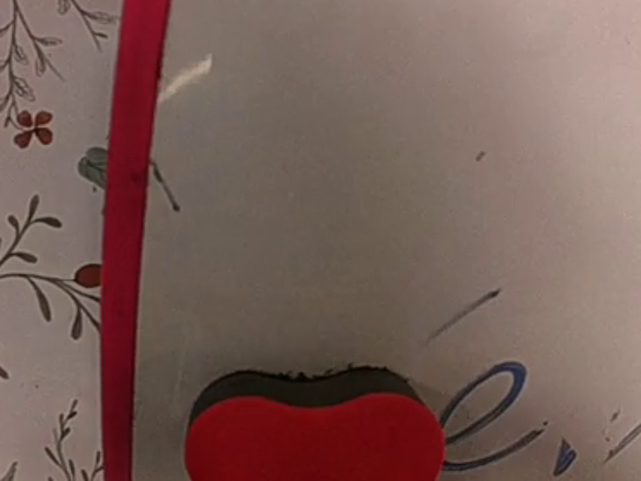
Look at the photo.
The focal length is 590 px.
1. How far do you reckon the point at <131, 302> is from the point at <431, 376>, in inches? Digits only.
2.0
2. What's the z-distance of the point at <343, 223> from the camera, in inches? Digits only.
3.2
3. Is the point at <131, 302> more distant from the camera than 7.3 inches?
no
4. Pick the farther one: the point at <431, 376> or the point at <393, 61>.
point at <431, 376>
5. How much distance separates the camera from the point at <171, 356>, in inches? Digits only.
3.6
6. Could you work out the distance between the point at <524, 168> and the point at <343, 223>, in inches? Digits only.
1.1
7. From this vantage point, how far off is the point at <524, 168>, in inches? Digits only.
3.1
8. How far is the point at <393, 61> located from the point at <171, 356>, in inches? Digits only.
2.2
